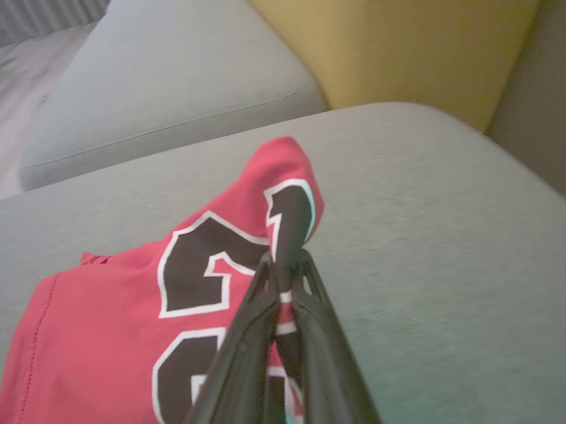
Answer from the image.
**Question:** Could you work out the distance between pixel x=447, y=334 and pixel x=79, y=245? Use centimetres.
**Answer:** 28.9 cm

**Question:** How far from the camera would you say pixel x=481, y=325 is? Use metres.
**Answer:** 0.171 m

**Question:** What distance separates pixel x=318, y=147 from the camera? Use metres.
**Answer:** 0.317 m

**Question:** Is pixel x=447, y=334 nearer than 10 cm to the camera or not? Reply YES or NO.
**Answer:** NO

